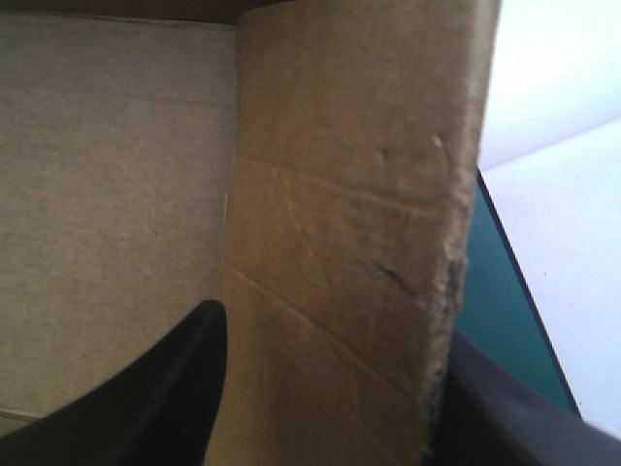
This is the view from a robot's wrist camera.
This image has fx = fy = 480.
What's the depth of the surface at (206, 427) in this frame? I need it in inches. 4.1
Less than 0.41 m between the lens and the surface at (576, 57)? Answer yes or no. Yes
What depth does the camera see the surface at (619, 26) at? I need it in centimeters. 21.8
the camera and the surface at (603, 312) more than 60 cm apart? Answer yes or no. No
